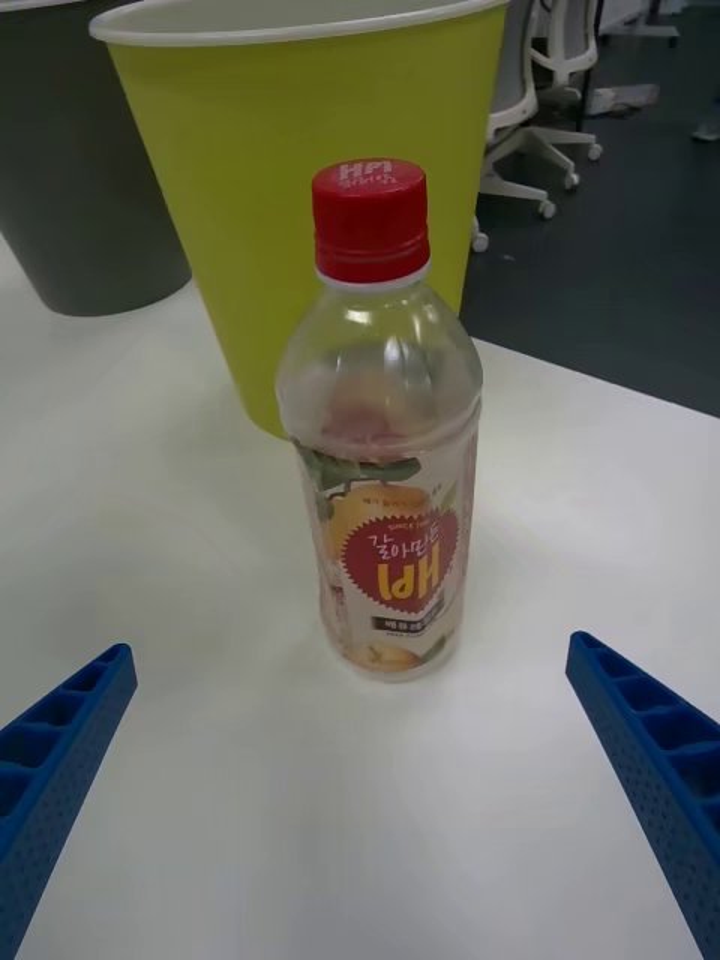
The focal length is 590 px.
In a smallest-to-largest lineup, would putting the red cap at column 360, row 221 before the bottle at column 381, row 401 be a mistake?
No.

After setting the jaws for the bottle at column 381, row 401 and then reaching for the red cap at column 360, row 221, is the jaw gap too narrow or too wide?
Too wide.

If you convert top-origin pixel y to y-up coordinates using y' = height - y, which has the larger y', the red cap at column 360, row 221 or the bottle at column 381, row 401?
The red cap.

